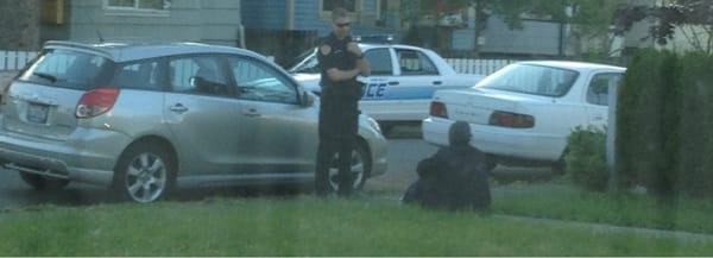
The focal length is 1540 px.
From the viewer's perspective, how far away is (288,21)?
3180 centimetres

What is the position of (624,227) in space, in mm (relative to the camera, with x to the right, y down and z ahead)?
(1950, 718, 11188)

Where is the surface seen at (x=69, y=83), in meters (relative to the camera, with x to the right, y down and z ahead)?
(-2.35, -0.37, 12.56)

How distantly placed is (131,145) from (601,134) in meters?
4.31

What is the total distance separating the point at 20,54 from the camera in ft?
75.3

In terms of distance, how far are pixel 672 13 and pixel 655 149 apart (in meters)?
1.25

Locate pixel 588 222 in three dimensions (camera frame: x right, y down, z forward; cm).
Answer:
(173, 70, 1142)

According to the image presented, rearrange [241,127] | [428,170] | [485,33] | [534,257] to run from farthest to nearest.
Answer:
[485,33], [241,127], [428,170], [534,257]

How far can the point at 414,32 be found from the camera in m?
34.0

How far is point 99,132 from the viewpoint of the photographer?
12.3m

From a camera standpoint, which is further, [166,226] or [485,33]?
[485,33]

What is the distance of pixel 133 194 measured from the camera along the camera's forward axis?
12539mm

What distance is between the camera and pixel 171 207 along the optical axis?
38.5ft

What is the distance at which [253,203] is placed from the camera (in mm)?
12164

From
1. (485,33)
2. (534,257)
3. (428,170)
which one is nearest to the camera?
(534,257)

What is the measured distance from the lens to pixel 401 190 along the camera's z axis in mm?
14477

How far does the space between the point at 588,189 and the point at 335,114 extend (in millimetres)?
2364

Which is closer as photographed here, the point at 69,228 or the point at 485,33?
the point at 69,228

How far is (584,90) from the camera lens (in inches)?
639

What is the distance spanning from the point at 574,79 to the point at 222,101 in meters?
4.65

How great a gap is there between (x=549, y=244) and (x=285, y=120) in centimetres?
448

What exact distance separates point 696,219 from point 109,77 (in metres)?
4.78

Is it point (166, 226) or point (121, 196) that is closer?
point (166, 226)
